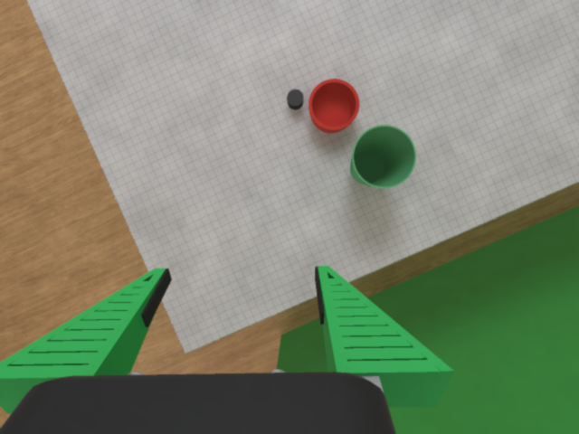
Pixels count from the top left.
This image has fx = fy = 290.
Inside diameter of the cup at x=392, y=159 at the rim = 6.4 centimeters
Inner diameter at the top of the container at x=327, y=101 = 5.5 centimeters
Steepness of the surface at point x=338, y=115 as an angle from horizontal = 0°
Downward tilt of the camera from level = 88°
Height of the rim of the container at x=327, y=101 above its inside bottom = 2.3 centimeters
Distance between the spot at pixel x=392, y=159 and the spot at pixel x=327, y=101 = 11.5 centimeters
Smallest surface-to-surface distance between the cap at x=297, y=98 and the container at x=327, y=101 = 0.9 centimeters
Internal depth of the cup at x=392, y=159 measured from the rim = 7.3 centimeters
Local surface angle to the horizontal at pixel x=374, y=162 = 0°
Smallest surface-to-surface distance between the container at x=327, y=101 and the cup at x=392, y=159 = 3.0 centimeters
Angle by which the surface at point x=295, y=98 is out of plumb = 90°
